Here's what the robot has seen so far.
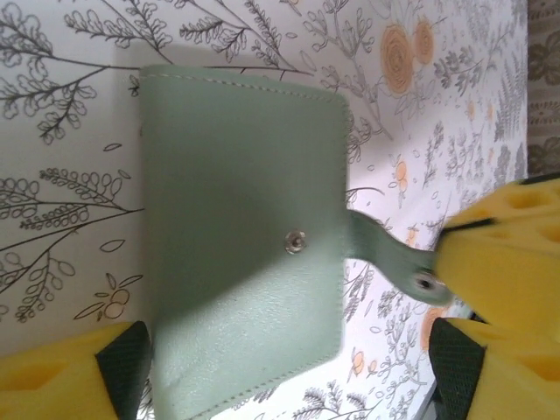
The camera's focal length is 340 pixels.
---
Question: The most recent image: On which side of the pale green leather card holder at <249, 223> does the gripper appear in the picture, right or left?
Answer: right

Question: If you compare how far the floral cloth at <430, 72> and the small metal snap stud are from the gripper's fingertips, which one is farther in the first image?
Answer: the floral cloth

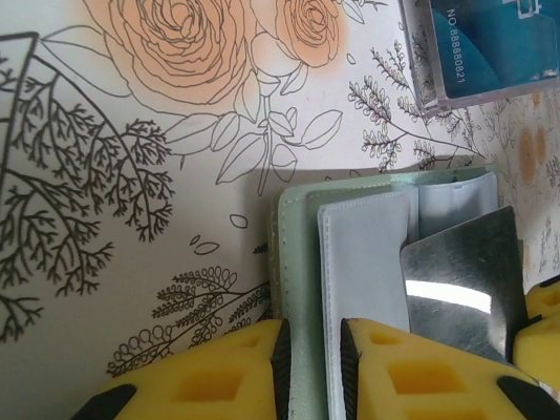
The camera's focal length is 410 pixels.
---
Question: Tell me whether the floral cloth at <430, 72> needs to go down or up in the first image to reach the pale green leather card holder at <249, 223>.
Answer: down

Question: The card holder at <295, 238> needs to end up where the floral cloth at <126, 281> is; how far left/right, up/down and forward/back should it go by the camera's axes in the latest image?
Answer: 3.1 cm left, 0.5 cm down, 2.5 cm back

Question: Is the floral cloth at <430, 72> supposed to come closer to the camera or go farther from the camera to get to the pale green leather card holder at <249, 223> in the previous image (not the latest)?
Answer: closer

